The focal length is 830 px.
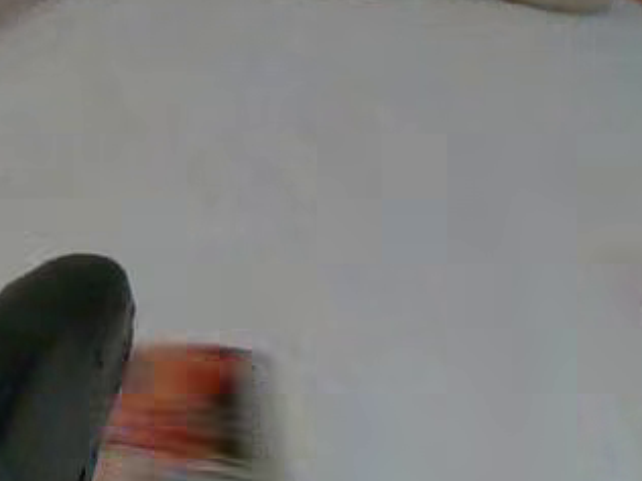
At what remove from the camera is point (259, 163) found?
0.598 metres

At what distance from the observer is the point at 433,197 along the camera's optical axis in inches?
23.20

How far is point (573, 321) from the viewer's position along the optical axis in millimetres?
479

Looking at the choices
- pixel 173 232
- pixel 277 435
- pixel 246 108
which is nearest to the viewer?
pixel 277 435

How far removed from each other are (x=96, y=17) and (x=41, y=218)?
15.57 inches

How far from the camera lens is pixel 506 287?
0.500 m

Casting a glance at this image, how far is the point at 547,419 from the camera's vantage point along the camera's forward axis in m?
0.402

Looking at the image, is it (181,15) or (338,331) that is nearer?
(338,331)

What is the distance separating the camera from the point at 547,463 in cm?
37.5

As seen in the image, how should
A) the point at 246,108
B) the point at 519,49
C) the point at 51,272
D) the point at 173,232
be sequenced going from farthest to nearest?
the point at 519,49, the point at 246,108, the point at 173,232, the point at 51,272

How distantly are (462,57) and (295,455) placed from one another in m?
0.609

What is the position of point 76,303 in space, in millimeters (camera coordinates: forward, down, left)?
(89, 7, 26)

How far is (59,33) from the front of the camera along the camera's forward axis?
77.4cm

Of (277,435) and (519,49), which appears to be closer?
(277,435)

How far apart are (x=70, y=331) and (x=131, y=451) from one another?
0.862 feet

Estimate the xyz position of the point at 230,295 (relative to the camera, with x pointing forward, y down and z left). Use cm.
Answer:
(45.1, 3.0, 4.9)

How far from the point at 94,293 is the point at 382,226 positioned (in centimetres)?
45.5

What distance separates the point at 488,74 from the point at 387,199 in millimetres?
328

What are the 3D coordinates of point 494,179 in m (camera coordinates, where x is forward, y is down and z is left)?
(0.631, -0.046, -0.132)

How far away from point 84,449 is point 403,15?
91.5 cm

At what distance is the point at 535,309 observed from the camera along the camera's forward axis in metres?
0.484

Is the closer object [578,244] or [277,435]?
[277,435]

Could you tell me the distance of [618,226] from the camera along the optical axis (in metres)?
0.591
